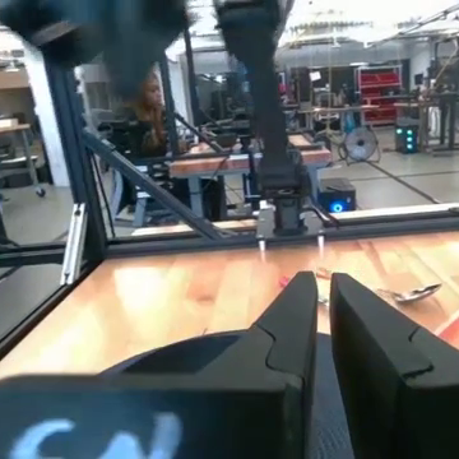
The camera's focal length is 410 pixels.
Query: Tell me how to nudge the arm so it's aiming right at the stick at pixel <448, 327>. A rough figure will do.
Result: Right by 7 in / down by 8 in
Query: Tell me whether the jaws would still fall short of the stick at pixel <448, 327> once pushed 20 in along their axis.
Result: No
